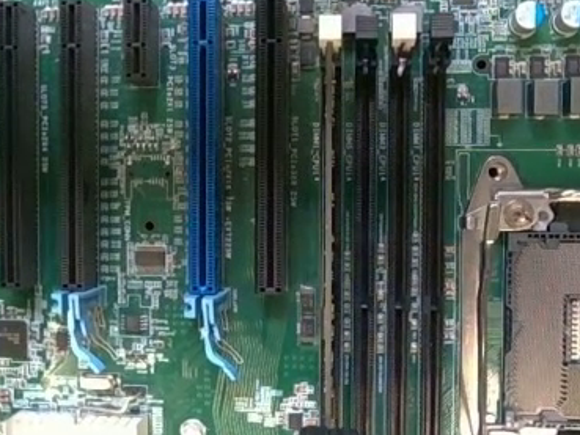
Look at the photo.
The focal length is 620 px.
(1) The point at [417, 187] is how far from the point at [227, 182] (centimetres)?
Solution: Around 5.9 centimetres, point to point.
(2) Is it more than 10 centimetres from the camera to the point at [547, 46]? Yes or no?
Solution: yes
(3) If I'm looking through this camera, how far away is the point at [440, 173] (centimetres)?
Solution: 18.6 centimetres.
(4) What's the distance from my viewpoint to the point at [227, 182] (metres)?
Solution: I'd estimate 0.195 metres.
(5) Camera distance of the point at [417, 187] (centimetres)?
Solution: Around 18.8 centimetres.
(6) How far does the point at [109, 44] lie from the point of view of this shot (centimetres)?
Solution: 19.7 centimetres or so.
